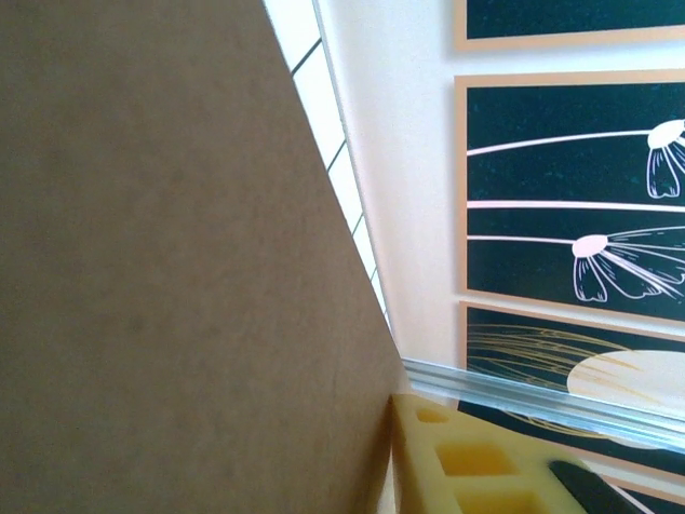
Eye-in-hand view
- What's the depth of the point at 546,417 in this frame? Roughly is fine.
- ~74 centimeters
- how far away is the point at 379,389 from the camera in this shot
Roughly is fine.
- ~9 centimeters
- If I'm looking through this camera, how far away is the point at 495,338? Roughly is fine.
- ~68 centimeters
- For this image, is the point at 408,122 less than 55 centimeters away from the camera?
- Yes
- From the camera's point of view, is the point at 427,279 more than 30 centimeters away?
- Yes
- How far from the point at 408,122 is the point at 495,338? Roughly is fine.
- ~41 centimeters
